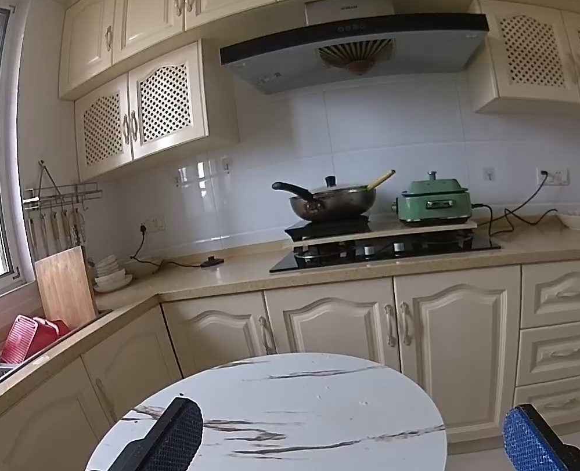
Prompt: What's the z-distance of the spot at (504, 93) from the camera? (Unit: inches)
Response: Estimated at 46.9 inches.

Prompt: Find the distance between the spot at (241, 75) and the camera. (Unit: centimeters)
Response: 143.6 centimeters, roughly.

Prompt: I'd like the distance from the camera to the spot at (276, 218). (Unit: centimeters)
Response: Maybe 184.6 centimeters.

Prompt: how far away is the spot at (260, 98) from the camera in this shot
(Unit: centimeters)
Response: The spot at (260, 98) sits about 178.7 centimeters away.

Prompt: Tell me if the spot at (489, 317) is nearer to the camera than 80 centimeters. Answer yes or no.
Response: No.

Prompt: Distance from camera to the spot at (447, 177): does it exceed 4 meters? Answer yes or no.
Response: No.

